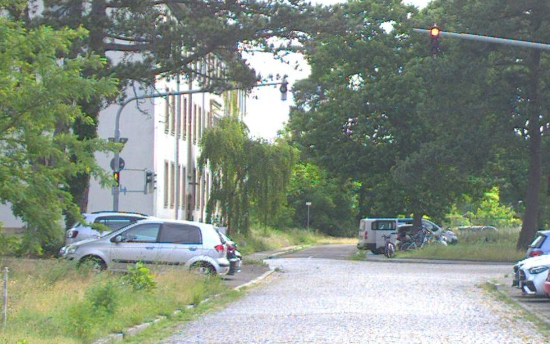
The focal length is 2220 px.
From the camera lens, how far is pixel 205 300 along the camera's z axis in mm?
39737

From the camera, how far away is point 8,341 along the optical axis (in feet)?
82.9

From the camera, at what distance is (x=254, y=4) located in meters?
71.1

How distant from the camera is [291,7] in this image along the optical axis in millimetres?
73420

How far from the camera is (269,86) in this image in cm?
6839

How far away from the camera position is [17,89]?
47.8 m

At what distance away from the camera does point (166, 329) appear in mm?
32073

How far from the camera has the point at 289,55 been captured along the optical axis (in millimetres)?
67785
